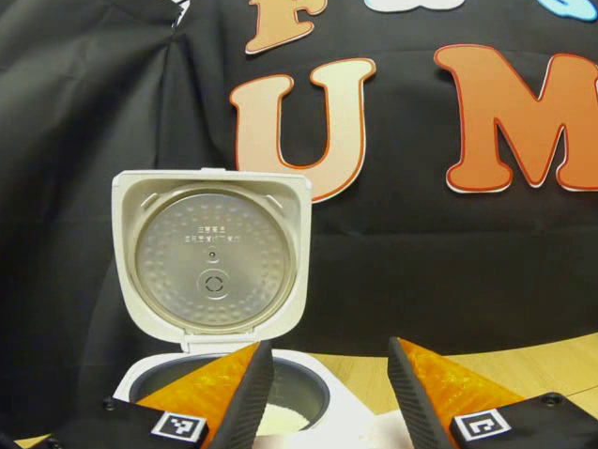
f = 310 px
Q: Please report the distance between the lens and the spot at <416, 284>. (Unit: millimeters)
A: Close to 508 millimeters.
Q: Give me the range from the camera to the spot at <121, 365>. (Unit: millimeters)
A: Around 558 millimeters.
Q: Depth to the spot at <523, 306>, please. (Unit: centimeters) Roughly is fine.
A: Maybe 44 centimeters.
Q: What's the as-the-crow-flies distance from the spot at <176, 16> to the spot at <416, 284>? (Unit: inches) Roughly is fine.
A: Roughly 50 inches in a straight line.
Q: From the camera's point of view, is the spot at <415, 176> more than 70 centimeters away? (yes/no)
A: no
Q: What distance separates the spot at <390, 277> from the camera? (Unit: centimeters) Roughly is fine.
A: The camera is 52 centimeters from the spot at <390, 277>.
